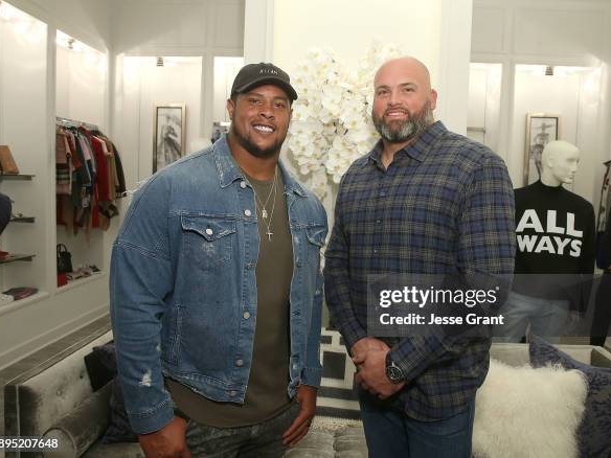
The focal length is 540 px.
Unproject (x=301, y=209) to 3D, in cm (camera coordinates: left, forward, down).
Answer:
(1, 142, -5)

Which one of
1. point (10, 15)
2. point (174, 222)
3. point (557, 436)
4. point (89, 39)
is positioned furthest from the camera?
point (89, 39)

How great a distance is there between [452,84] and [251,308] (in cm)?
144

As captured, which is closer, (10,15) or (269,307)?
(269,307)

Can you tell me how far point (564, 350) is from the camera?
2378mm

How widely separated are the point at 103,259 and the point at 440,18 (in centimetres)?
459

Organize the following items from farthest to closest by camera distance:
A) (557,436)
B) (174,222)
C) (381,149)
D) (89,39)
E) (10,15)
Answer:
1. (89,39)
2. (10,15)
3. (557,436)
4. (381,149)
5. (174,222)

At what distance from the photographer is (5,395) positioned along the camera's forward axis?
175 centimetres

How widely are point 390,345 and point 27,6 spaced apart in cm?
420

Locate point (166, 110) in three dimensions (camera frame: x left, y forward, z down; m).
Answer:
(1.56, 6.06, -1.34)

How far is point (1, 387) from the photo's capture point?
3.54 meters

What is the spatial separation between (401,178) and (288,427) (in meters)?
0.72

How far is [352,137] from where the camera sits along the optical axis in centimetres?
208

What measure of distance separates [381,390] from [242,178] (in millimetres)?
639

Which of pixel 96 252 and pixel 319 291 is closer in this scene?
pixel 319 291

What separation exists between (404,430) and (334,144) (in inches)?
43.7

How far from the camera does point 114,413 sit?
1989 millimetres

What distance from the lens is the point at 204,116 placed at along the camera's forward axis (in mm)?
5704

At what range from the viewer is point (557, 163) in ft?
9.55

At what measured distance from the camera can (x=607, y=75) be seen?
206 inches

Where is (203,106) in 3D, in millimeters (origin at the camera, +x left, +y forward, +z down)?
(1079, 5684, -1301)

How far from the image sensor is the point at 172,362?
1263mm

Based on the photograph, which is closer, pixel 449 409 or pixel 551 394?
pixel 449 409
